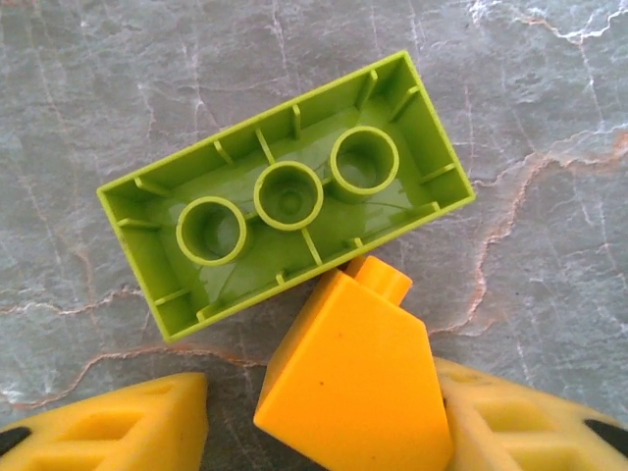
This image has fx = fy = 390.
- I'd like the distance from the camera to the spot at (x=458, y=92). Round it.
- 10 cm.
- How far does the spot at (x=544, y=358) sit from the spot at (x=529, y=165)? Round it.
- 5 cm.
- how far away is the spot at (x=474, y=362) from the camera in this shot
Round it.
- 9 cm.
